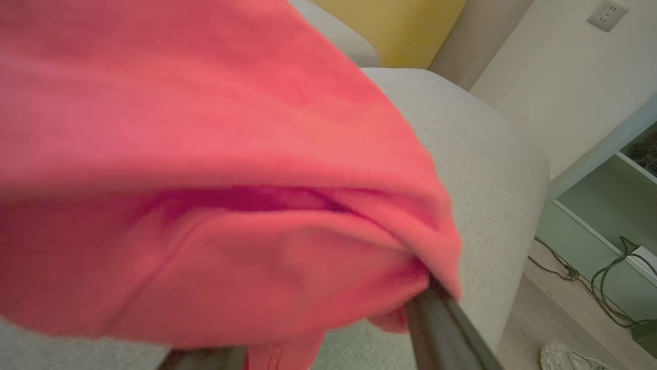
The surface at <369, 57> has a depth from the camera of 763 mm.
